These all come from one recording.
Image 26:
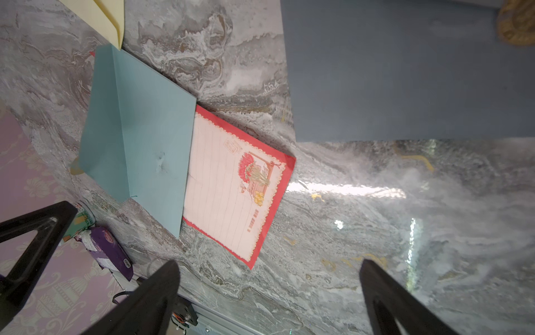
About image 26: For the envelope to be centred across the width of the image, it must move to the right.
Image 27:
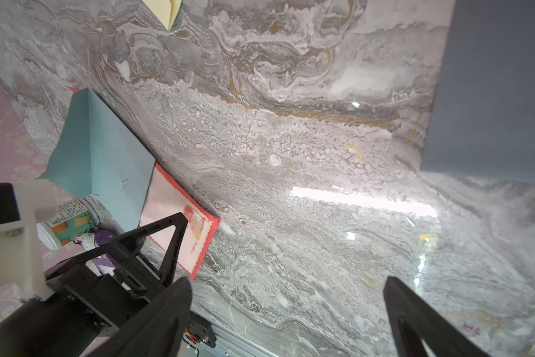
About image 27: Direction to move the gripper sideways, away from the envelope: right.
